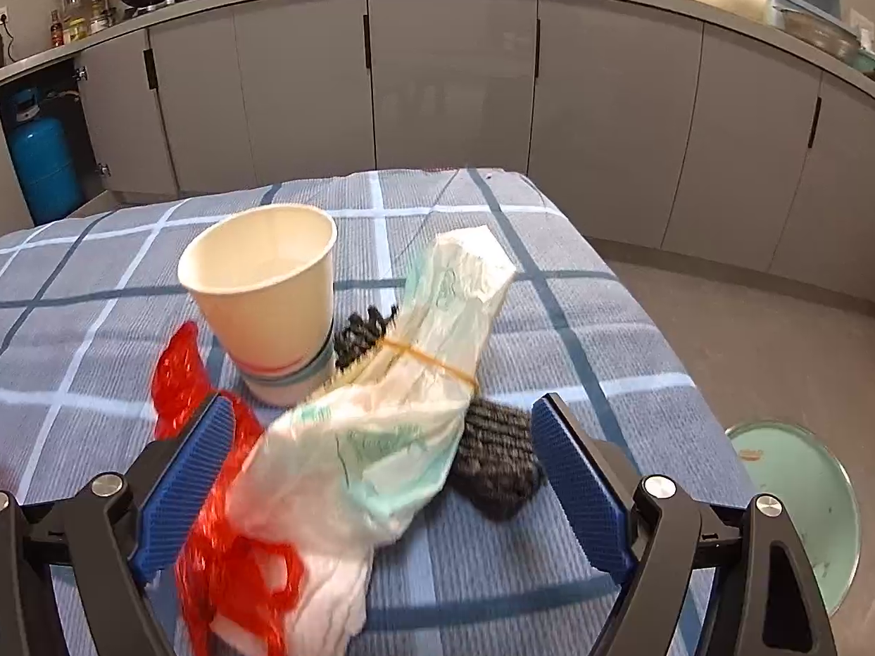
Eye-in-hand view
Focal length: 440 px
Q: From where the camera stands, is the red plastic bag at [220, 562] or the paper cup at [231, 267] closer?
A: red plastic bag
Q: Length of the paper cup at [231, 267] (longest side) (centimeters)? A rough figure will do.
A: 9
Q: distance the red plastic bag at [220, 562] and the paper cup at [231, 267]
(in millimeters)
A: 133
